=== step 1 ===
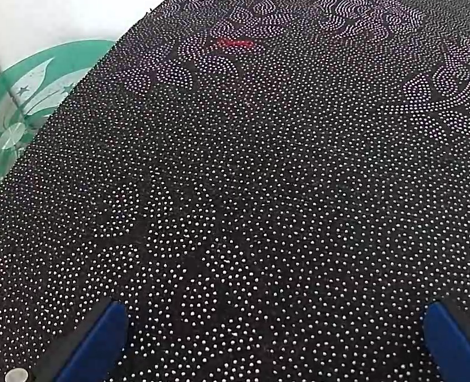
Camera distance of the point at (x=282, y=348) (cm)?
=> The camera is 10.0 cm from the point at (x=282, y=348).
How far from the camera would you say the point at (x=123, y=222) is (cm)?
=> The depth is 13.0 cm.
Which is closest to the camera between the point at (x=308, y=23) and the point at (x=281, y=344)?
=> The point at (x=281, y=344).
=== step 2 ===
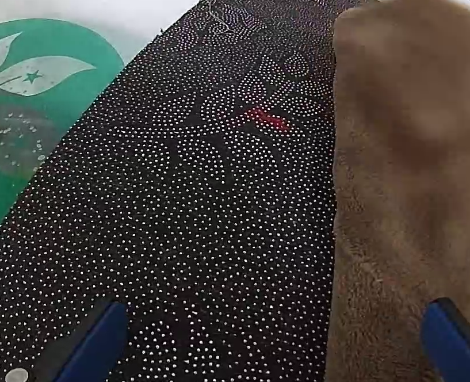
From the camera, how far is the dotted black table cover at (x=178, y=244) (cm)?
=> Maybe 13.7 cm.
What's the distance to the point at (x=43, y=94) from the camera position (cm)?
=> Somewhere near 38.5 cm.
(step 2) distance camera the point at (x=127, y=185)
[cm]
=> Somewhere near 14.9 cm.
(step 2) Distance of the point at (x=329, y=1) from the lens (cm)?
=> Around 30.0 cm.
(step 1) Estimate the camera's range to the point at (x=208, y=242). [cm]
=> Close to 12.3 cm.
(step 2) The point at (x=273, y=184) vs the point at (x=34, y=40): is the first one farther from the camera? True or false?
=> false
